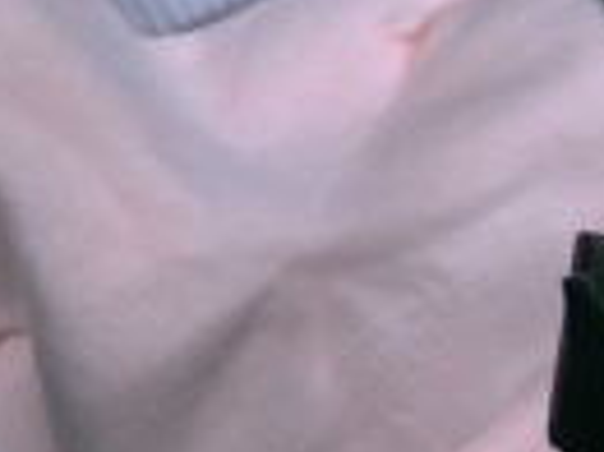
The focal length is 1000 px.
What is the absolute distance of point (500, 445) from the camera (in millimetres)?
147

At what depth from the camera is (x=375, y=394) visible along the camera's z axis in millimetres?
143

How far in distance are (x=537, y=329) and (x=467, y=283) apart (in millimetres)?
12

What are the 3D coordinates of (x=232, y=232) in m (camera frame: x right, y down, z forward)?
(-0.009, 0.001, 0.125)

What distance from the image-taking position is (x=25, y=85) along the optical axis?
117mm

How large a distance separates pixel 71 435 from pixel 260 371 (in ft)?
0.085

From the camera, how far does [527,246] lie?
143mm

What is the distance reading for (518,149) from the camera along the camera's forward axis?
142 millimetres

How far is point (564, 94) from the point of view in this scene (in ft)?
0.468

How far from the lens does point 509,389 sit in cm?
14.7

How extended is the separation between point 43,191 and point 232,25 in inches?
2.11

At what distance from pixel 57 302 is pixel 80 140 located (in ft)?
0.064

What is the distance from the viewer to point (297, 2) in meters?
0.157

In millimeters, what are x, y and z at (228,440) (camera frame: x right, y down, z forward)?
(-10, 28, 129)

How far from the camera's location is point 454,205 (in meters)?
0.144

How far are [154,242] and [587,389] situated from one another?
0.051 m

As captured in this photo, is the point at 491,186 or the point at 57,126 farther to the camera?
the point at 491,186

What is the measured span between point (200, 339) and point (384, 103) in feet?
0.157

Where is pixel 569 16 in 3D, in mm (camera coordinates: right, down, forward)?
(36, -29, 148)
